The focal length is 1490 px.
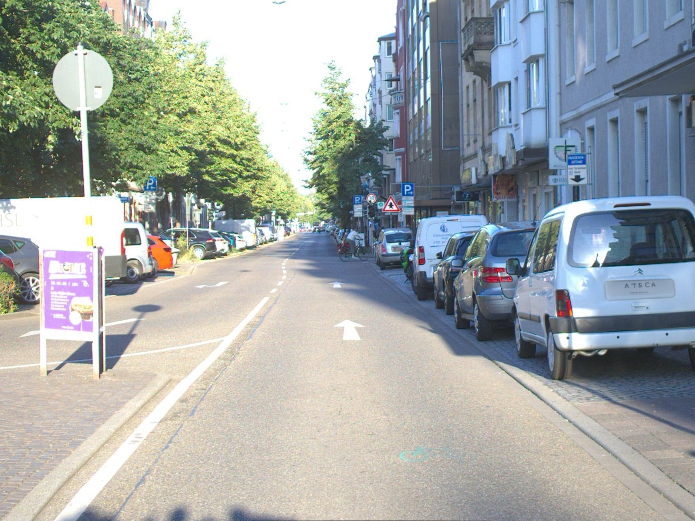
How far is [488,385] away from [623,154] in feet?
65.4

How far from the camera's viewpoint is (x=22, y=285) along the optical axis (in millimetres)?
25745

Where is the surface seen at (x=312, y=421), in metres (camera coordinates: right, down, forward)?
(-0.29, 1.30, 12.12)

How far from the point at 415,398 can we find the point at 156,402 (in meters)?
2.54

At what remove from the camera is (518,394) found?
14.4 meters

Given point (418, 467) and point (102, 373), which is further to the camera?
point (102, 373)

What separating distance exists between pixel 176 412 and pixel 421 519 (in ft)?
15.5

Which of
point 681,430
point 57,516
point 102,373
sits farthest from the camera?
point 102,373

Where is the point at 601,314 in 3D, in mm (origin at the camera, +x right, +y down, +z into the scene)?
(2457, 519, 14359)

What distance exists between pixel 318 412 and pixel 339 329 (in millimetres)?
10907

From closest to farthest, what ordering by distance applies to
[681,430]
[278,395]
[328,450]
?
1. [328,450]
2. [681,430]
3. [278,395]

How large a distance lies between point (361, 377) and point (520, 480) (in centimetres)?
661

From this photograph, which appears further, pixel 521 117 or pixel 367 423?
pixel 521 117

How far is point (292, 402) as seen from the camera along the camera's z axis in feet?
44.2

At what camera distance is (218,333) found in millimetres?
22425

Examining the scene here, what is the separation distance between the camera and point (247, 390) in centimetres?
1437

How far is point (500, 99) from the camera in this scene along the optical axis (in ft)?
193

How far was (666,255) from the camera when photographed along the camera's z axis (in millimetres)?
16755

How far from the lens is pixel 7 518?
789 cm

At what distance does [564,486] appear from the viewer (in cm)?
914

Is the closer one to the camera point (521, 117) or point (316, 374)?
point (316, 374)

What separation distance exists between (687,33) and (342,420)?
699 inches

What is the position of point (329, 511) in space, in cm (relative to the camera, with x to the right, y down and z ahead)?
(-10, 138, 826)
